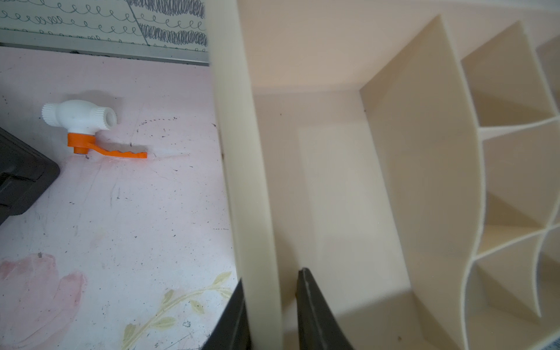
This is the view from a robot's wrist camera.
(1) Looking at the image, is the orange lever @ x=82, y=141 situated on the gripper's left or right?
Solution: left
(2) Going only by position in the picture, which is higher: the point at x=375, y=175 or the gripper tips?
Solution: the point at x=375, y=175
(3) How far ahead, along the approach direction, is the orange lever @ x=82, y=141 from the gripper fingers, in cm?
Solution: approx. 18.9 centimetres
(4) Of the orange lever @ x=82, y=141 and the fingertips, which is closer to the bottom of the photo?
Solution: the fingertips
